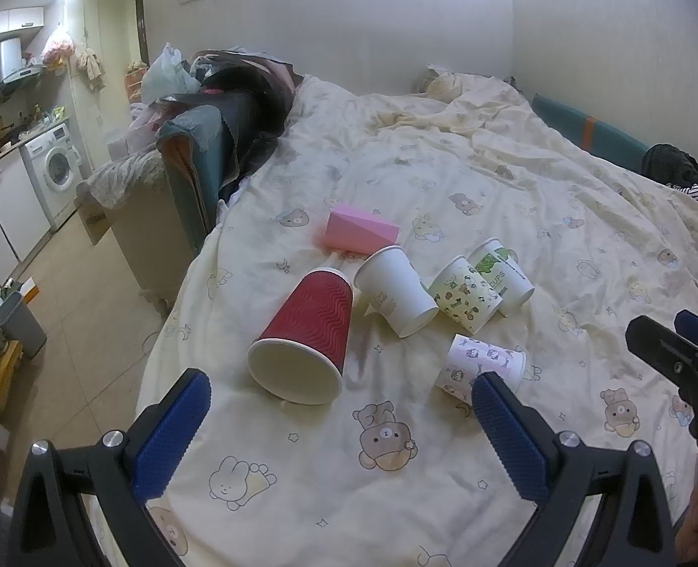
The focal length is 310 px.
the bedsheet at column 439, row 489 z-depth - 20.4 centimetres
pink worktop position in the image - no pink worktop visible
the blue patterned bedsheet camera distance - not in view
